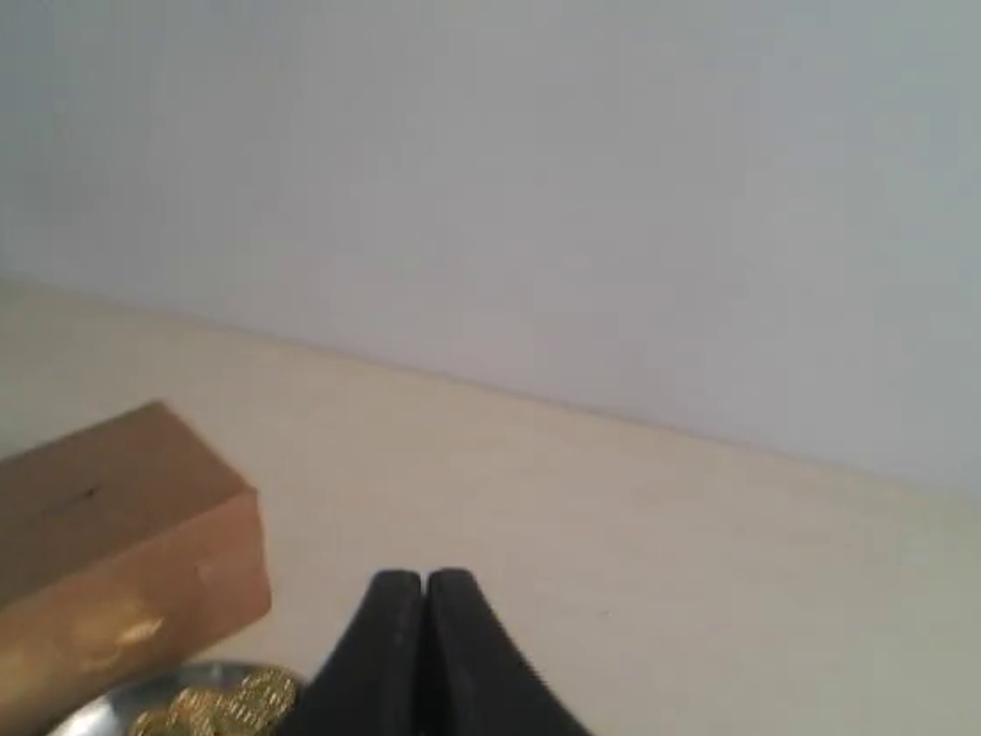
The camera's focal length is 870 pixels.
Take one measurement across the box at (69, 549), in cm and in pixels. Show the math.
Physical size: about 14.9 cm
Edges: (25, 452), (129, 679)
Apparent size = sqrt((129 - 25)^2 + (679 - 452)^2) = 250 px
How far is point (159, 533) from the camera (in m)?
0.476
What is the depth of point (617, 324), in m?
0.661
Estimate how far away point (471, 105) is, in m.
0.613
